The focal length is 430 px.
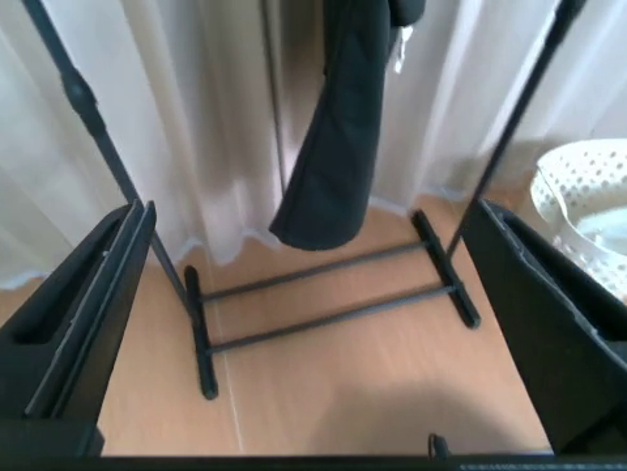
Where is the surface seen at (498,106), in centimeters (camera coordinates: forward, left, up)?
(126.9, -52.3, 36.8)

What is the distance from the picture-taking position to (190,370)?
121.2cm

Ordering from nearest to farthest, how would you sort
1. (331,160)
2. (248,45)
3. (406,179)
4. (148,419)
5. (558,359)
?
(558,359) → (331,160) → (248,45) → (148,419) → (406,179)

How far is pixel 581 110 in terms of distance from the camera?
1.421 metres

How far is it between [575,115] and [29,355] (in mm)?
1647

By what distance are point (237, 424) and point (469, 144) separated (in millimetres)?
1093

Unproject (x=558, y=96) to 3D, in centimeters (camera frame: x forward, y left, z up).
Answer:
(131.1, -71.2, 40.8)

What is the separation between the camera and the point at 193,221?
1.253 metres

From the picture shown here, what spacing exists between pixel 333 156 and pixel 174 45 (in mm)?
469

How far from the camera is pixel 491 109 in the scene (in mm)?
1281

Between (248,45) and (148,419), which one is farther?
(148,419)

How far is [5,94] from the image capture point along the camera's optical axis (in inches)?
31.22

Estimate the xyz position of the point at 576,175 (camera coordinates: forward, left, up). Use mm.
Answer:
(1361, -792, 180)

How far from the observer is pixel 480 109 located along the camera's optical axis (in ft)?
4.226

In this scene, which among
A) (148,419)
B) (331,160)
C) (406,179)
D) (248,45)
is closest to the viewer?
(331,160)

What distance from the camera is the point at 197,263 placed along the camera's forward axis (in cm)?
142.9

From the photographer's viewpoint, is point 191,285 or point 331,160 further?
point 191,285

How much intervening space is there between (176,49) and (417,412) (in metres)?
1.044

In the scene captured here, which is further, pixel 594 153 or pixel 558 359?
pixel 594 153

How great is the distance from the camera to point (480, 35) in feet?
3.657

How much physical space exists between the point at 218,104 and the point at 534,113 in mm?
964

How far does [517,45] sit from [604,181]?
544 millimetres

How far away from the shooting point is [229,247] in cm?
139.0
